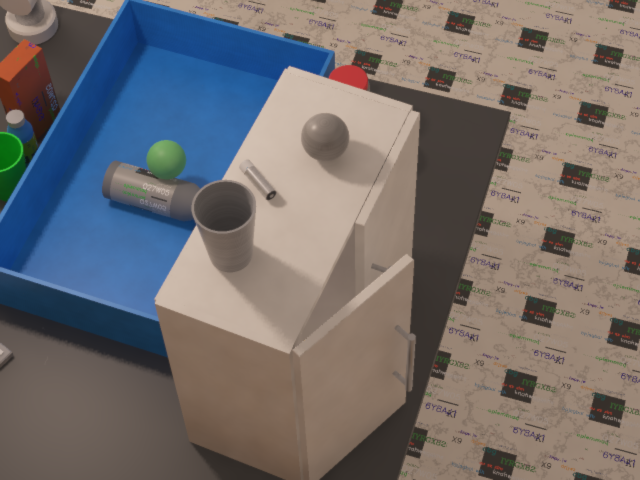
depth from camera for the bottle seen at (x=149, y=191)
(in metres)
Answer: 2.34 m.
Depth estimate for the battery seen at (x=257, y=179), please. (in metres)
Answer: It's about 1.88 m away.
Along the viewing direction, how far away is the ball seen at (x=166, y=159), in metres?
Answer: Depth: 2.31 m.
